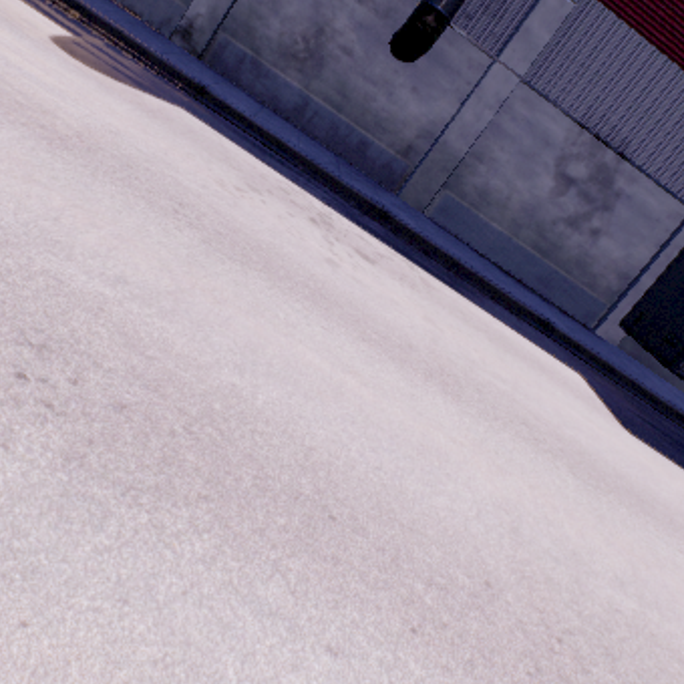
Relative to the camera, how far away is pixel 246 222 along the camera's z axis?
8033 mm

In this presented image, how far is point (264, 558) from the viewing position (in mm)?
3452

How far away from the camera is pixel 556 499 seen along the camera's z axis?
6814mm

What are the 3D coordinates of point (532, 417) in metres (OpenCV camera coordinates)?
(2.53, 0.93, 8.83)

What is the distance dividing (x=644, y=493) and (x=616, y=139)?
13358 millimetres

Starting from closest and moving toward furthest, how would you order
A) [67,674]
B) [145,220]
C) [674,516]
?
[67,674] < [145,220] < [674,516]

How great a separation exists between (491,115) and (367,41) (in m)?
4.28

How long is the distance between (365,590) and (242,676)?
106 cm

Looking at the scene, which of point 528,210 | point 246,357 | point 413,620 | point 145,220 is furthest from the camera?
point 528,210

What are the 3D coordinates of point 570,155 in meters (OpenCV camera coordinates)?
(6.99, -5.75, 19.01)

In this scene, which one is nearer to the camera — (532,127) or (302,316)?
(302,316)

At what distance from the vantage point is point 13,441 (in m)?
3.00

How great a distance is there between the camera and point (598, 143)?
1889 centimetres

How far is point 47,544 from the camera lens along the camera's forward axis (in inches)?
107

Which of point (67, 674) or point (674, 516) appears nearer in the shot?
point (67, 674)

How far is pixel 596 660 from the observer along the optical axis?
4733mm

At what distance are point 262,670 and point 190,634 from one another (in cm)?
35

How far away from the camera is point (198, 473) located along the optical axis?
3.63 m

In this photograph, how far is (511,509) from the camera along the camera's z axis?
5906mm

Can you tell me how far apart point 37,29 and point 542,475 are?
9777 mm

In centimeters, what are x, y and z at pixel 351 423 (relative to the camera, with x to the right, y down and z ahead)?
(7, 60, 529)

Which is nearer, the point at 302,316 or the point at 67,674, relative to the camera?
the point at 67,674

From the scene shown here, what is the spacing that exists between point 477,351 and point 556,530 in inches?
166
